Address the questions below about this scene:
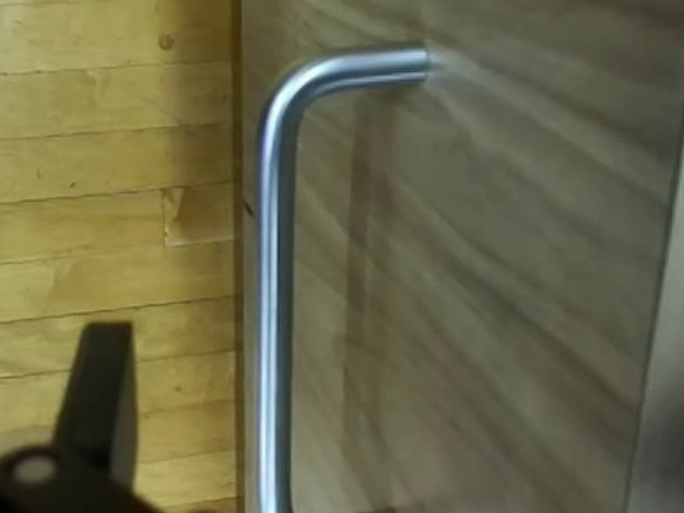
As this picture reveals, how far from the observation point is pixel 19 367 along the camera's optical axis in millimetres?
986

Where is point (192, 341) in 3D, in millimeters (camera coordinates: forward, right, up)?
(1039, -146, -82)

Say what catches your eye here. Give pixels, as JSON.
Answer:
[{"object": "metal handle", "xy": [274, 307]}]

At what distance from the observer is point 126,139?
937 mm

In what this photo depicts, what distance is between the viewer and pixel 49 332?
981 mm

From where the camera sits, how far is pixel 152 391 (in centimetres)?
104.6

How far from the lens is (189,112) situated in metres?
0.948

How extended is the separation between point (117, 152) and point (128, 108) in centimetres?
4.1

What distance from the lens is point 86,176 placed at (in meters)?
0.937

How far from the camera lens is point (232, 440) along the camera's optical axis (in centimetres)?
110.1

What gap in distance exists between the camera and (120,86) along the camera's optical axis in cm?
91.7

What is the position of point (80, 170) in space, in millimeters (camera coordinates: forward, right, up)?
(932, -231, 76)

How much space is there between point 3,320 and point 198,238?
0.194 m
